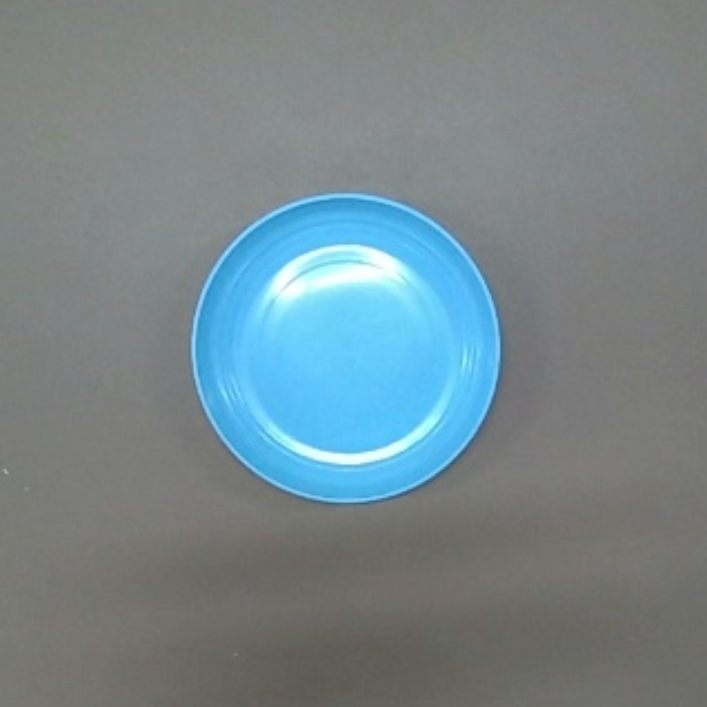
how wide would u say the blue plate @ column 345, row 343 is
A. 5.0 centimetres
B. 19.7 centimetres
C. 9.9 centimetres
B

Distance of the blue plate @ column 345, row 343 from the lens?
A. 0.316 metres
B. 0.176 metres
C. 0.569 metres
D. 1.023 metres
C

